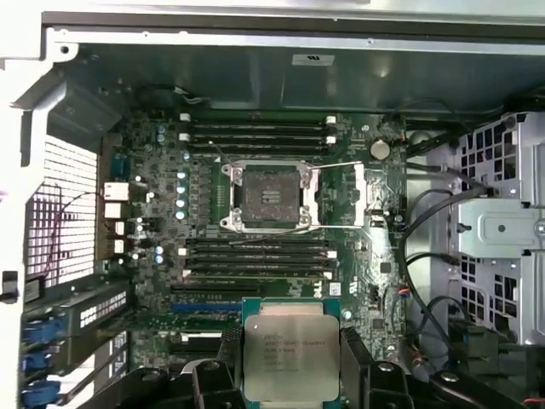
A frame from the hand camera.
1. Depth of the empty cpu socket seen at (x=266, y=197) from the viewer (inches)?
Looks like 13.7 in.
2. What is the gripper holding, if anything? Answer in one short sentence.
The gripper is holding a computer processor (CPU) between its black fingers.
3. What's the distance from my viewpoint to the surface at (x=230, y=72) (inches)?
10.6 in, roughly.
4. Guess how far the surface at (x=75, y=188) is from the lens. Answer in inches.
It's 11.0 in away.
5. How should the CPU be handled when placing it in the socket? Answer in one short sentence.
Hold it by its edges, keep it level and lower it gently without touching the contacts underneath.
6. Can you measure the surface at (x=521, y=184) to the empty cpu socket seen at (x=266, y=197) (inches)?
8.9 in or so.
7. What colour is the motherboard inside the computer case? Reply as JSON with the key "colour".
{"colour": "green"}
